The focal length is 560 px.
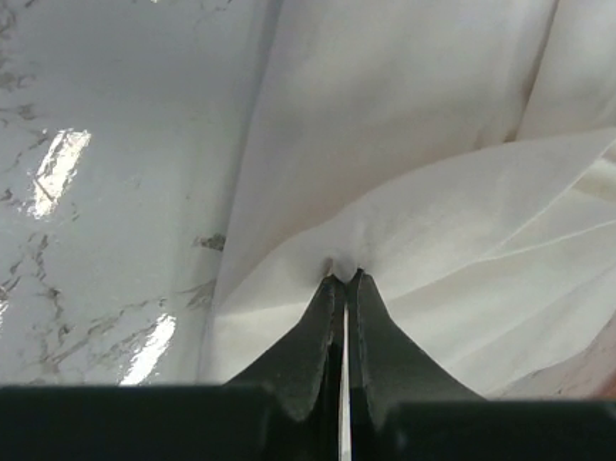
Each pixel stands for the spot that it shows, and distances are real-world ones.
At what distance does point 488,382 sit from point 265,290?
22.6 cm

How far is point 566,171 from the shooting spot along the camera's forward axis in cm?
20.0

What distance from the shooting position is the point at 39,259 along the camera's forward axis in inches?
6.15

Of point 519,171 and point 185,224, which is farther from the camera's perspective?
point 519,171

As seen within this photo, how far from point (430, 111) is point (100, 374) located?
0.471ft

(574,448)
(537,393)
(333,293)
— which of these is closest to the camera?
(574,448)

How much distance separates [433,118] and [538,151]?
0.135ft

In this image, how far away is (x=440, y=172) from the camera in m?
0.176

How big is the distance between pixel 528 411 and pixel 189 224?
0.148 meters

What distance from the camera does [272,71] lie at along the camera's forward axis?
151 mm

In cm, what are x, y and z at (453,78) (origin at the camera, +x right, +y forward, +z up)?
(4.9, 18.2, 5.1)

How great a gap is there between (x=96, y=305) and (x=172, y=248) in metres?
0.029

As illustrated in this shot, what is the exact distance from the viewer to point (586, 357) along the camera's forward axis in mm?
456

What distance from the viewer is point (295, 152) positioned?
0.172m

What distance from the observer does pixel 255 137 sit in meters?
0.162

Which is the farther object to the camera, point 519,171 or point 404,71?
point 519,171

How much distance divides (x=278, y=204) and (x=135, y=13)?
7.3 cm

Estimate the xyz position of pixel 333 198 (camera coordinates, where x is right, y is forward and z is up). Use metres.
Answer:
(0.009, 0.187, 0.011)

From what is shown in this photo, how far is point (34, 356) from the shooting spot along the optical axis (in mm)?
178

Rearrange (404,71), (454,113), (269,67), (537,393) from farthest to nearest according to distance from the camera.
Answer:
(537,393)
(454,113)
(404,71)
(269,67)

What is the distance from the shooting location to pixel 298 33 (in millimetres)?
146

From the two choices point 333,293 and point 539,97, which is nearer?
point 333,293

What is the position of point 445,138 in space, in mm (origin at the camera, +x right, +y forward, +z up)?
(50, 197, 33)
